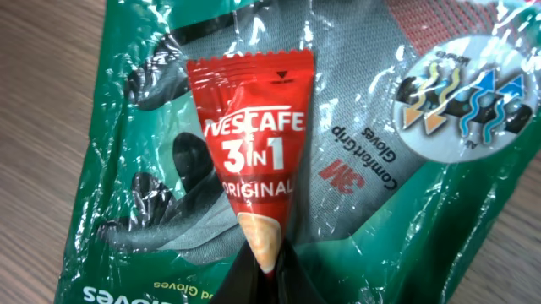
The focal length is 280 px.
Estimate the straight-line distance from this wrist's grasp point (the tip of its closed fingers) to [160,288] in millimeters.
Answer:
48

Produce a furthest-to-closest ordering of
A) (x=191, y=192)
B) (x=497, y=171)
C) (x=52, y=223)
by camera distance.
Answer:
(x=52, y=223), (x=191, y=192), (x=497, y=171)

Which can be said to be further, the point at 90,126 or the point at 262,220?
the point at 90,126

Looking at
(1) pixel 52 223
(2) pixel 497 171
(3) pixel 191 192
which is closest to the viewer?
(2) pixel 497 171

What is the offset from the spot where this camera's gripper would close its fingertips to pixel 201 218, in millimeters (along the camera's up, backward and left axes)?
(11, -1, 23)

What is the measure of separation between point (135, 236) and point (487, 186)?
121mm

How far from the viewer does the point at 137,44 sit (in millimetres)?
99

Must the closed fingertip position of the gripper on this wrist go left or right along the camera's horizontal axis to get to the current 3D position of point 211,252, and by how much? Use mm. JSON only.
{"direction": "left", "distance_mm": 20}

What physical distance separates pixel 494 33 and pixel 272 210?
7.4cm

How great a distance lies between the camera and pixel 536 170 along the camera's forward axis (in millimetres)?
79

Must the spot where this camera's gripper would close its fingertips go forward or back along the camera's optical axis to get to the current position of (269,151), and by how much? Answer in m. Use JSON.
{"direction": "back", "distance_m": 0.018}

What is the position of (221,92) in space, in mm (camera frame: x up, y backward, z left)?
(18, -83, 14)

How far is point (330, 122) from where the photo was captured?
0.082 metres

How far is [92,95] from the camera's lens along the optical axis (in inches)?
4.40

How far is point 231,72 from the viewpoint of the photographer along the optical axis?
83 mm

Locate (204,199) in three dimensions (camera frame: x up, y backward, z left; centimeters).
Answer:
(-1.7, -9.5, 2.2)

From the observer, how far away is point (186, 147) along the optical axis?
9.7cm

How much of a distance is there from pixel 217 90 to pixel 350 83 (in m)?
0.039

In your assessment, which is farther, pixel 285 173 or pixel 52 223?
pixel 52 223

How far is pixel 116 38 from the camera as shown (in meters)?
0.100

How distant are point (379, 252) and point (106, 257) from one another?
0.105 meters

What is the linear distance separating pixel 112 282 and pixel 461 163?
13.4cm

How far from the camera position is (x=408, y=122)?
0.076m

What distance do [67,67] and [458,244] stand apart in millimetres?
160

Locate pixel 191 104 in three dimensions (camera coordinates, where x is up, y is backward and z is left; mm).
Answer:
(16, -94, 26)

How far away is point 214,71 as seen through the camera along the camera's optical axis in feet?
0.279
